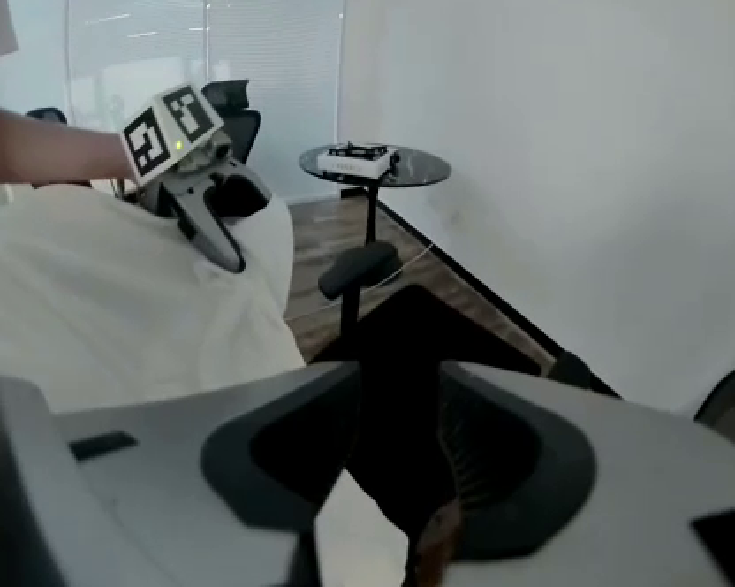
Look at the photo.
Operator: is the camera less than 2000 millimeters away from the spot at (488, 133)
1: No
2: Yes
Robot: 2: Yes
Operator: Distance of the spot at (530, 68) from the lens?
1: 779 millimeters
2: 1308 millimeters
Robot: 1: 779 millimeters
Operator: I'm trying to tell which is farther from the camera, the spot at (589, 257) or the spot at (271, 76).
1: the spot at (589, 257)
2: the spot at (271, 76)
Robot: 2: the spot at (271, 76)
Operator: Identify whichever of the spot at (492, 294) and the spot at (560, 274) lies farther from the camera.
1: the spot at (560, 274)
2: the spot at (492, 294)
Robot: 2: the spot at (492, 294)
Operator: How distant is the spot at (271, 76) from the spot at (492, 294)?
1: 8134 millimeters
2: 4344 millimeters
3: 2320 millimeters
Robot: 3: 2320 millimeters
Operator: how far away is the spot at (299, 294) from the camera in this shot
1: 1587 millimeters
2: 682 millimeters
3: 1041 millimeters
4: 2421 millimeters
Robot: 1: 1587 millimeters
Operator: Between the spot at (589, 257) and the spot at (299, 294), what's the distance?
1: 1506 millimeters
2: 3216 millimeters
3: 6866 millimeters
4: 705 millimeters
Robot: 1: 1506 millimeters
Operator: How far is the spot at (530, 68) from the spot at (488, 133)?
1: 398 millimeters
2: 723 millimeters
Robot: 1: 398 millimeters
